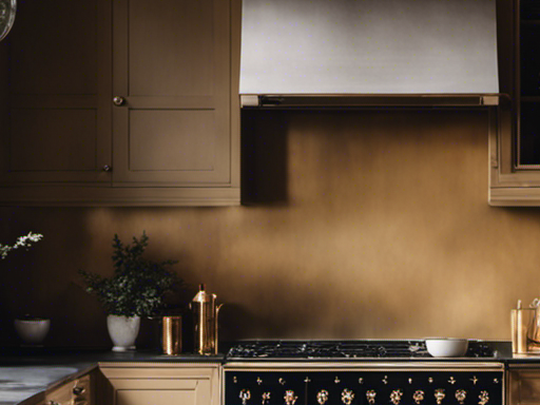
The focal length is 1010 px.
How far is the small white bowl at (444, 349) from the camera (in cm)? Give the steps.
Opposite edges: (425, 347), (468, 347)
Physical size ~ 16.8 cm
Apparent size = 468 - 425 = 43 px
Depth = focal length * physical size / apparent size = 1010 * 16.8 / 43 = 394.6 cm
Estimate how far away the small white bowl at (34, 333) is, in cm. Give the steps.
Opposite edges: (13, 325), (50, 325)
Physical size ~ 16.0 cm
Apparent size = 50 - 13 = 37 px
Depth = focal length * physical size / apparent size = 1010 * 16.0 / 37 = 436.8 cm
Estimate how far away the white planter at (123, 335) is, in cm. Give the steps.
Opposite edges: (122, 315), (122, 351)
Physical size ~ 15.4 cm
Apparent size = 351 - 315 = 36 px
Depth = focal length * physical size / apparent size = 1010 * 15.4 / 36 = 432.1 cm
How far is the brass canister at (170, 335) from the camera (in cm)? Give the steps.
Opposite edges: (171, 315), (171, 355)
Physical size ~ 17.0 cm
Apparent size = 355 - 315 = 40 px
Depth = focal length * physical size / apparent size = 1010 * 17.0 / 40 = 429.2 cm
